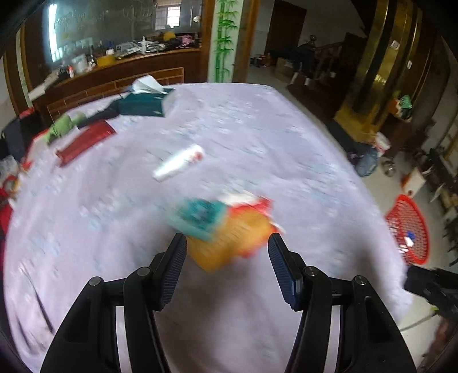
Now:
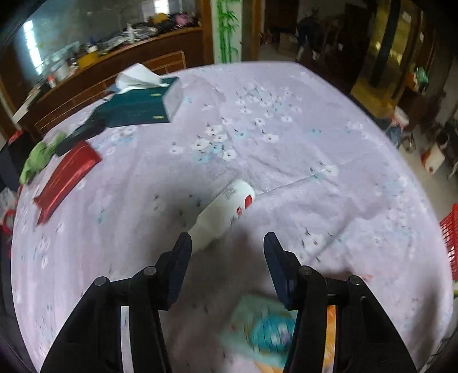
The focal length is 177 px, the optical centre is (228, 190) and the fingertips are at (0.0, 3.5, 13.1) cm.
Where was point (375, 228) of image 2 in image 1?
[289, 186]
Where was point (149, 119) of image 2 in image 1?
[150, 113]
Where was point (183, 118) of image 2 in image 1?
[172, 115]
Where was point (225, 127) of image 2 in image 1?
[197, 123]
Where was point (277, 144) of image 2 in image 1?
[227, 134]
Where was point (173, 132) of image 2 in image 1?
[164, 122]
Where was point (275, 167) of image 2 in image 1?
[222, 145]
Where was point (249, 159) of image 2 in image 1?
[207, 140]
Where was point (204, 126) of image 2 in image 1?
[184, 121]
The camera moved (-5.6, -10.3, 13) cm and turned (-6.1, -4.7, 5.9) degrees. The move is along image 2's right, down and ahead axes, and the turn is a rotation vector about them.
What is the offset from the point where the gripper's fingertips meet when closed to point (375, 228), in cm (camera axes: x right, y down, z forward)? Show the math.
In image 1: (289, 186)
Lens distortion: too large to triangulate
Estimated depth: about 16.9 cm
Right of the camera: about 19.5 cm
Down from the camera: about 5.0 cm
From the fingertips = (right, down, depth) - fingertips = (19.5, 5.0, 16.9) - (0.0, 3.5, 13.1) = (19.5, 1.5, 3.8) cm
Between the fingers? no
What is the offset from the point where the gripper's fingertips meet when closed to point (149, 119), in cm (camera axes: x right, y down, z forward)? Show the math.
In image 1: (150, 113)
Lens distortion: too large to triangulate
Estimated depth: about 26.7 cm
Right of the camera: about -13.7 cm
Down from the camera: about -12.3 cm
From the fingertips = (right, down, depth) - fingertips = (-13.7, -12.3, 26.7) - (0.0, 3.5, 13.1) = (-13.7, -15.8, 13.6) cm
Between the fingers? no
